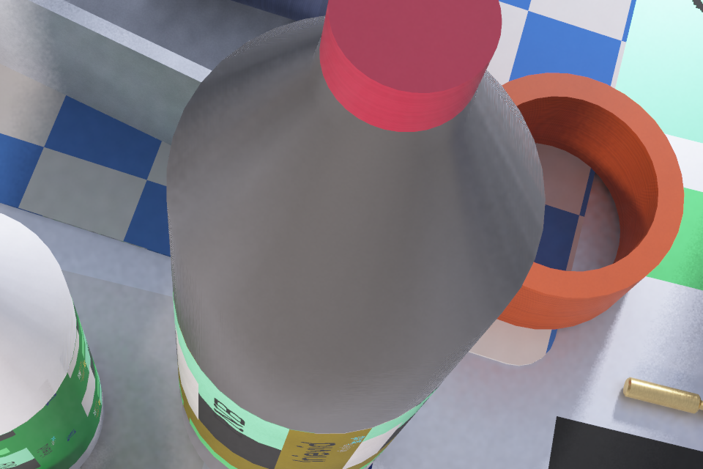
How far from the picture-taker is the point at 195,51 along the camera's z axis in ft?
1.78

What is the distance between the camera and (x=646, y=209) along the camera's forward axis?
1.663ft

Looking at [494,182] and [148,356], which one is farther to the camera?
[148,356]

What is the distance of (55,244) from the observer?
50.9cm

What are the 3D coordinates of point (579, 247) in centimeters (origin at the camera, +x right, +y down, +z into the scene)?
(10.0, 0.6, 53.7)

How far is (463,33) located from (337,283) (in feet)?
0.21

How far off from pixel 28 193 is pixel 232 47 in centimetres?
11.0

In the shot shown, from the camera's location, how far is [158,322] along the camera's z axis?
0.50 meters

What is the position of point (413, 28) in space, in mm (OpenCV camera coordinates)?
(10, -35, 207)

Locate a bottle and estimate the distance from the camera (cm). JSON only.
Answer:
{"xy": [343, 228], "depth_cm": 23.9}

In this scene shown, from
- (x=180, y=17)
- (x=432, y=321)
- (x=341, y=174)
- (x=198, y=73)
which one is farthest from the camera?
(x=180, y=17)

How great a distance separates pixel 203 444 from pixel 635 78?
0.878ft

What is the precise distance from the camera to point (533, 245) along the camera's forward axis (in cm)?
27.8

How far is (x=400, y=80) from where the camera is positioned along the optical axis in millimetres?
203

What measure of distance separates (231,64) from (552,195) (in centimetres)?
29.2

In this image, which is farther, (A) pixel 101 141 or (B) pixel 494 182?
(A) pixel 101 141

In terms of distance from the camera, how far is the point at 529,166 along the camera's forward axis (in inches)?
10.72

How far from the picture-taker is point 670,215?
1.616 feet
